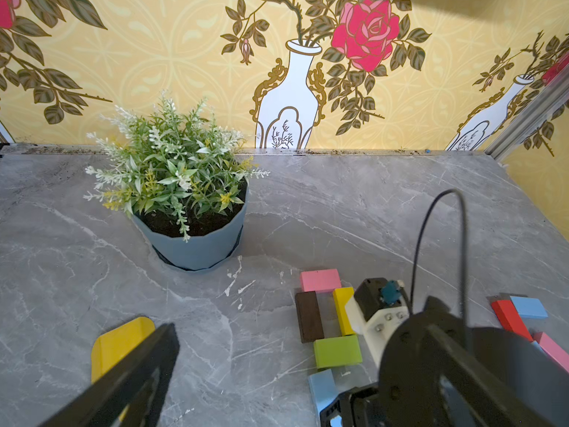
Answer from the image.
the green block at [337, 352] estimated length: 2.4 inches
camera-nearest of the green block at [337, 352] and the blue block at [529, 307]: the green block
